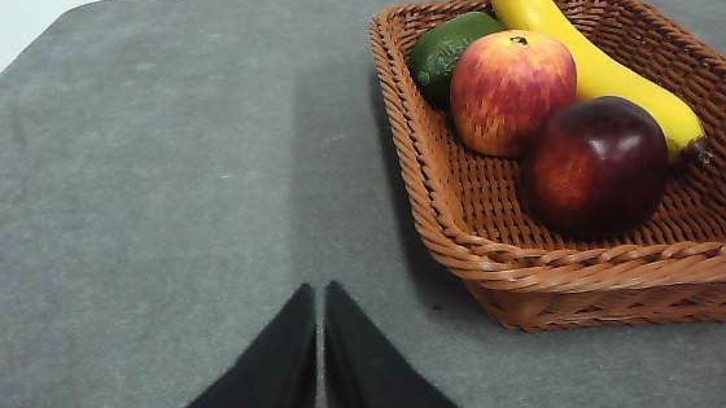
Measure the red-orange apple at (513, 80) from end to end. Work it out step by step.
Actual size ≈ 7.2 cm
Edge pixels: (513, 30), (513, 156)
Size in the image = 156 - 30 = 126 px
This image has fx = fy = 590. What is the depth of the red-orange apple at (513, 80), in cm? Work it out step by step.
Depth = focal length · actual size / size in the image = 590 · 7.2 / 126 = 33.7 cm
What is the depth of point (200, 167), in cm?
38.2
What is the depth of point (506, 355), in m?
0.248
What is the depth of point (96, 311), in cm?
28.1
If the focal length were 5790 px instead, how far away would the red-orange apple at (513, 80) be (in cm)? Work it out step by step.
Depth = focal length · actual size / size in the image = 5790 · 7.2 / 126 = 330.9 cm
